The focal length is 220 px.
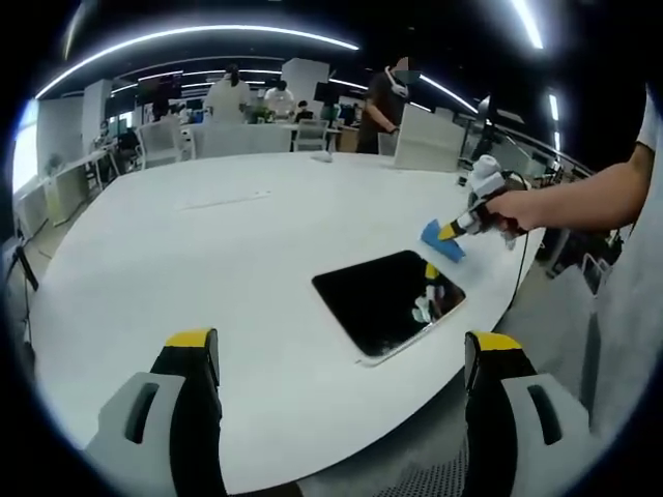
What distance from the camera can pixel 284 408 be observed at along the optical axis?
0.579 feet

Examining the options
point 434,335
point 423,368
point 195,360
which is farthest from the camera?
point 434,335

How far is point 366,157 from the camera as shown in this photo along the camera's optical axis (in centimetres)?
130.9

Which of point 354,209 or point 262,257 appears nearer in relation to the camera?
point 262,257

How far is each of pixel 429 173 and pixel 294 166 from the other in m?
0.84

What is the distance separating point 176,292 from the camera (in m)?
0.28

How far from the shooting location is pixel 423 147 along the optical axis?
1.16m

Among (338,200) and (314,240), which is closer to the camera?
(314,240)

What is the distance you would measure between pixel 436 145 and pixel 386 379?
55.46 inches

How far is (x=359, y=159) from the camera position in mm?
1236

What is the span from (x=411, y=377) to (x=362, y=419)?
83 mm

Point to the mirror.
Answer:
(385,300)

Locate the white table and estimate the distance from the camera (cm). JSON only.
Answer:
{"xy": [207, 259], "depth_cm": 36.2}

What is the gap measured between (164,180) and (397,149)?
1167mm

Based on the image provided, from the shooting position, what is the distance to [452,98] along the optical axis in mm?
3998

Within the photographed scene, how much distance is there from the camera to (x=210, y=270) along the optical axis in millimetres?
337

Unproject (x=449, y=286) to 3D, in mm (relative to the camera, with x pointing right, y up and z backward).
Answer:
(210, -74, -377)

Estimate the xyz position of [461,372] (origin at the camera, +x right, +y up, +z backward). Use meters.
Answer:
(0.165, -0.168, -0.225)

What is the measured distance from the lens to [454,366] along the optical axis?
236 millimetres
